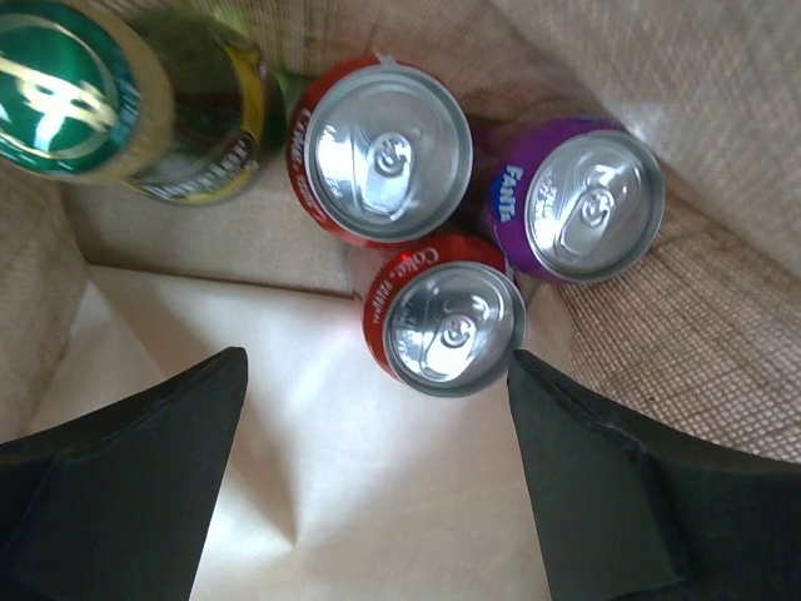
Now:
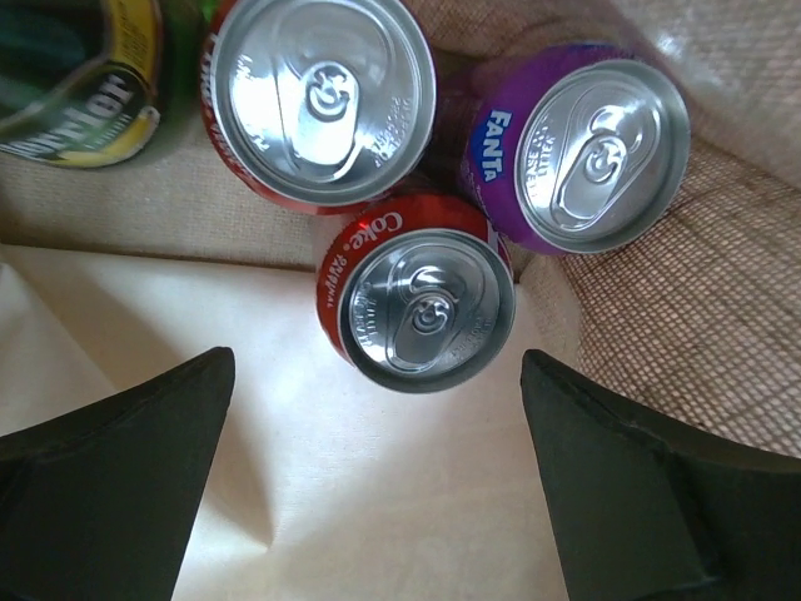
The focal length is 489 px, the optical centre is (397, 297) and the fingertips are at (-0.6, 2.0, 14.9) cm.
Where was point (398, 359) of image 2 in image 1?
[430, 369]
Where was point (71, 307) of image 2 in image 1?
[134, 320]
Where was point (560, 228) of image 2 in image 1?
[561, 261]
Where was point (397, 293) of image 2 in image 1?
[431, 313]
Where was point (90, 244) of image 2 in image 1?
[153, 266]
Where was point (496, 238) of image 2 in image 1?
[511, 270]
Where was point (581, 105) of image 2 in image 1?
[578, 164]
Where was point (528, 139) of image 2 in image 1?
[536, 189]
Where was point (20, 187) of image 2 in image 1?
[101, 215]
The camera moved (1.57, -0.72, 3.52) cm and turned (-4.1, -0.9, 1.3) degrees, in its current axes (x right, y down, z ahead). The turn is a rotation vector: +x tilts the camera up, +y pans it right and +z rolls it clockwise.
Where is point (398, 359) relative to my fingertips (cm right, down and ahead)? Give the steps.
In image 1: (430, 369)
Lens distortion: small
With the camera's turn undone = (430, 369) rotated by (4.1, 0.9, -1.3) degrees = (439, 333)
Shift in x = 439 − 398 = 41 px
Pixels from centre = 439 − 397 = 42 px
Depth = (focal length × move right − pixels from centre × move ahead) / shift = (489 × 1.57 − 42 × 3.52) / 41 = (767.73 − 147.84) / 41 = 619.89 / 41 = 15.1 cm
Right of the camera = (x − centre x) × depth / focal length = (398 − 397) × 15.1 / 489 = 0.0 cm
Down from the camera = (y − centre y) × depth / focal length = (359 − 297) × 15.1 / 489 = 1.9 cm
Offset = (right, down, depth) − fingertips = (0.0, 1.9, 15.1) − (-0.6, 2.0, 14.9) = (0.6, -0.1, 0.2) cm
If I closed now, would that point be between the fingertips? yes
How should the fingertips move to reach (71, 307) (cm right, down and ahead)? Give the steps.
In image 1: (134, 320)
Lens distortion: small
With the camera's turn undone = (134, 320) rotated by (4.1, 0.9, -1.3) degrees = (144, 291)
Shift in x = 144 − 71 = 73 px
Pixels from centre = 144 − 397 = -253 px
Depth = (focal length × move right − pixels from centre × move ahead) / shift = (489 × 1.57 − (-253) × 3.52) / 73 = (767.73 − (-890.56)) / 73 = 1658.29 / 73 = 22.7 cm
Right of the camera ≈ -15.3 cm
Down from the camera ≈ 0.5 cm
Offset = (right, down, depth) − fingertips = (-15.3, 0.5, 22.7) − (-0.6, 2.0, 14.9) = (-14.7, -1.5, 7.8) cm
If I closed now, would that point be between the fingertips? no
